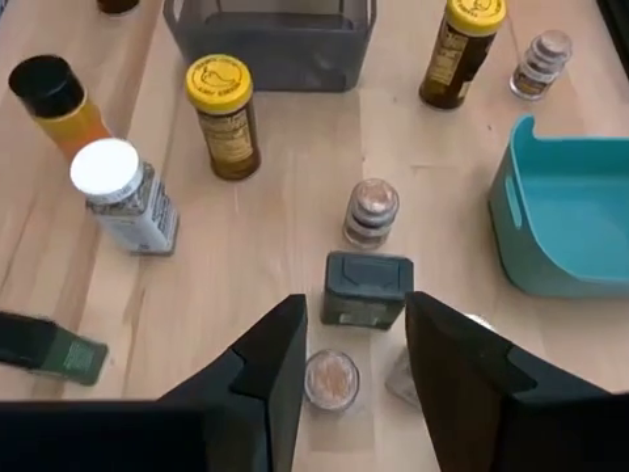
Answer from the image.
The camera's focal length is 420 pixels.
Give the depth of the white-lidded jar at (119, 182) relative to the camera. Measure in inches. ~10.8 in
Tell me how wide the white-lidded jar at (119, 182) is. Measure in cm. ~5.0 cm
